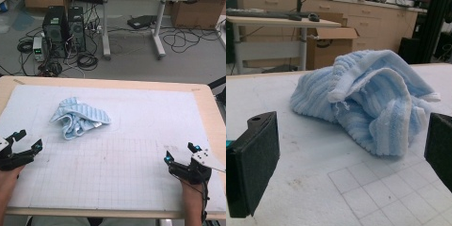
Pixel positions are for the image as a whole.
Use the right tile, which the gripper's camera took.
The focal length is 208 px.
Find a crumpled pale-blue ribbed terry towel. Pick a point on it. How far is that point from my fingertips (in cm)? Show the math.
Where the fingertips would meet: at (351, 126), depth ≈ 11.2 cm
Crumpled pale-blue ribbed terry towel: at (366, 108), depth ≈ 22.3 cm
Forward = object depth - fingertip depth = 22.3 - 11.2 = 11.1 cm
Right of the fingertips ≈ 2.7 cm
Down from the fingertips ≈ -1.3 cm
Total distance = sqrt(forward^2 + right^2 + down^2) = sqrt(11.1^2 + 2.7^2 + (-1.3)^2) = 11.5 cm
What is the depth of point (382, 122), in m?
0.192
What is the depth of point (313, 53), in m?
2.299
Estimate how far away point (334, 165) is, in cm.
19.0
